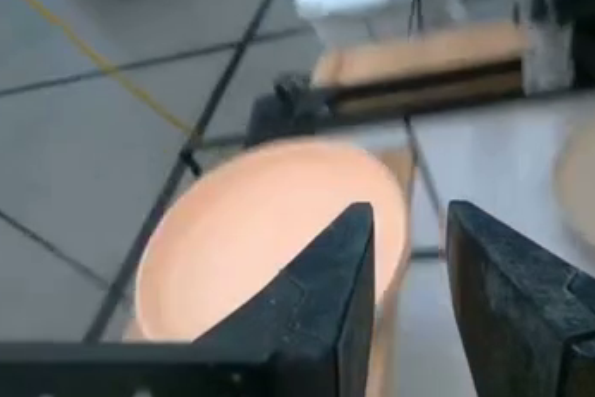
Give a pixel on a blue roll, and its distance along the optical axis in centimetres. No blue roll in view
What distance along the pointing axis separates the jaws from the peach plate at <255, 244> (centimetres)? 24.1
